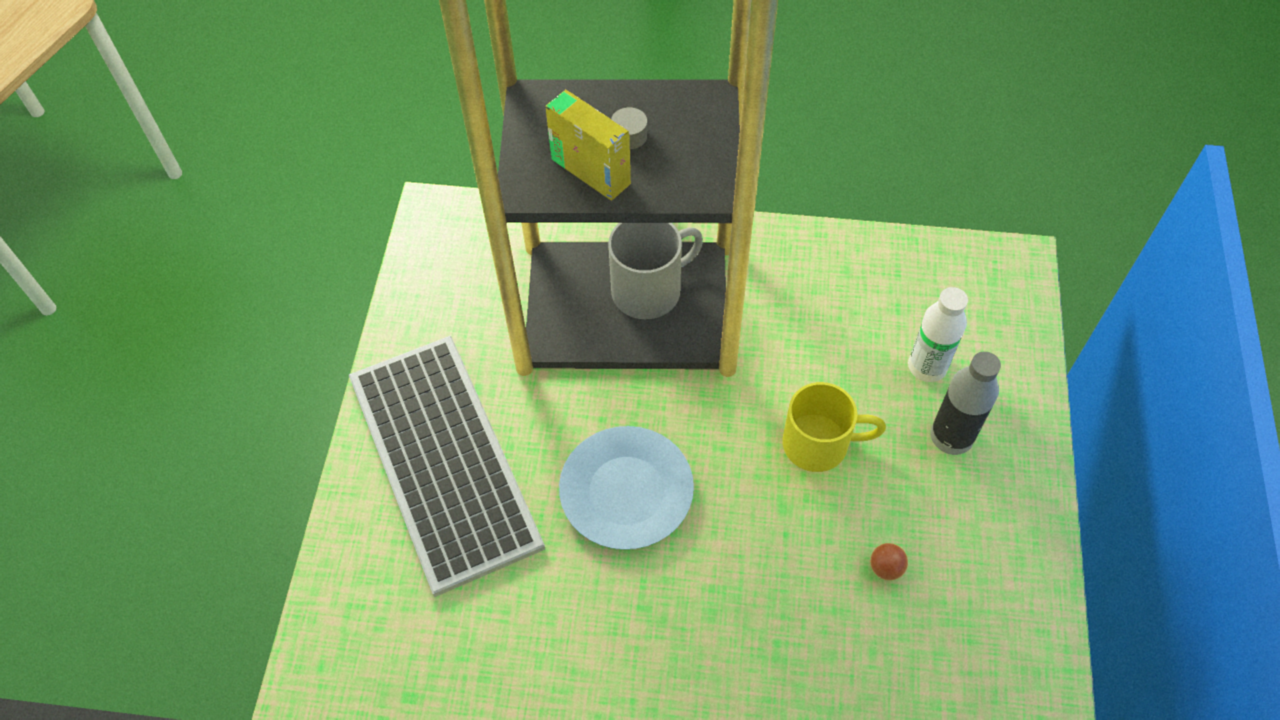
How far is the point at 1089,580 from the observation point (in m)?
1.593

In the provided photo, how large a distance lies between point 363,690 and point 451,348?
41.2 cm

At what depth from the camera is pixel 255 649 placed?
1.888 metres

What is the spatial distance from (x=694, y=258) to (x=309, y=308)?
1.049 meters

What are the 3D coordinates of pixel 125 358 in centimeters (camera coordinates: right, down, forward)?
(-97.0, -0.3, 218.0)

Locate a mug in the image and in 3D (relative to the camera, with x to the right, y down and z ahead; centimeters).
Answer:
(824, 422), at (21.5, 7.3, 134.9)

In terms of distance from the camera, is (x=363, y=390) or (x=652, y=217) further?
(x=363, y=390)

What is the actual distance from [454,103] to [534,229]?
1.164 meters

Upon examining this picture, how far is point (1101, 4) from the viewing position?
2.632m

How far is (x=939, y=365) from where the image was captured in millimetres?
1346

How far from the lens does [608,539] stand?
4.154 feet

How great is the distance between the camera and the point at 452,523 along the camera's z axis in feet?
4.196

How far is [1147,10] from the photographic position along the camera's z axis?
8.594 feet

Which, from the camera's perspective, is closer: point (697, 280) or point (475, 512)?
point (475, 512)

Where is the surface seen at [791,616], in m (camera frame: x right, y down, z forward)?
(0.162, 0.274, 1.233)

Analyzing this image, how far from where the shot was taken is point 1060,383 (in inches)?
54.16

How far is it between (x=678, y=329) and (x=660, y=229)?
0.123 meters

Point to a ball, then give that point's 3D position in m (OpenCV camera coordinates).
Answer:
(889, 561), at (0.264, 0.213, 1.223)

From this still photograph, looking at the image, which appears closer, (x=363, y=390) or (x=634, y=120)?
(x=634, y=120)
